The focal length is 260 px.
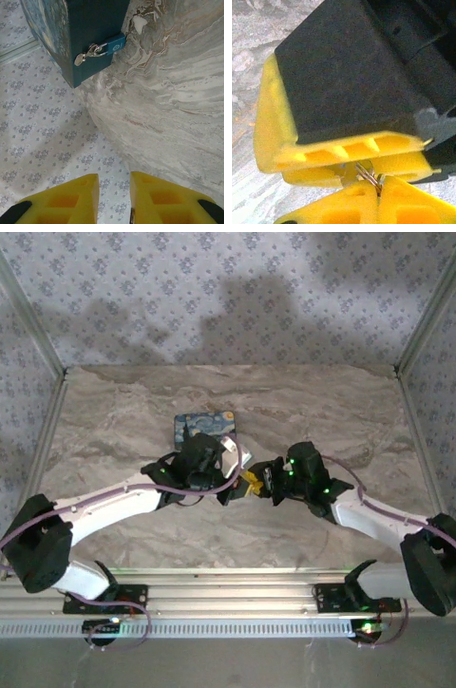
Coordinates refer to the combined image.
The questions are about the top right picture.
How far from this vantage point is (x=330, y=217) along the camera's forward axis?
0.244 ft

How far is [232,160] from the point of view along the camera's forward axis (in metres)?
0.22

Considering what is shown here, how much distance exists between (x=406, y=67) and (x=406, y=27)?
1.6 cm

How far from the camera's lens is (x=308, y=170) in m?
0.10

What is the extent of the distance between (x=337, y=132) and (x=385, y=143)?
15 mm

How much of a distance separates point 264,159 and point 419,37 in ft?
0.21

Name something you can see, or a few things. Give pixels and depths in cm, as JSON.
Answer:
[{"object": "key", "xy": [367, 173], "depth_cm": 9.7}]

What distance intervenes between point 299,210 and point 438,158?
52mm

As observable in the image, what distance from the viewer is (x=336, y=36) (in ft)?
0.27

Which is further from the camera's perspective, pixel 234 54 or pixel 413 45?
pixel 234 54

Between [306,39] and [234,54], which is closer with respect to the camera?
[306,39]

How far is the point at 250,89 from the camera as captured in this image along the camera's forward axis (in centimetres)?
24.4

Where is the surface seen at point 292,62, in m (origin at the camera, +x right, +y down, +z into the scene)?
(-0.016, -0.016, 0.085)

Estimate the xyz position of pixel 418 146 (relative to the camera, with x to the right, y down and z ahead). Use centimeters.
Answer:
(2.1, 1.0, 7.3)

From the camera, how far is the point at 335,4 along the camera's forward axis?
0.288 ft

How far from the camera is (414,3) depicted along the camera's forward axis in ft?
0.26

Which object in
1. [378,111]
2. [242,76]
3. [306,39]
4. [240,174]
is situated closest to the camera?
[378,111]

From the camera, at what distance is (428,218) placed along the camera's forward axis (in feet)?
0.23
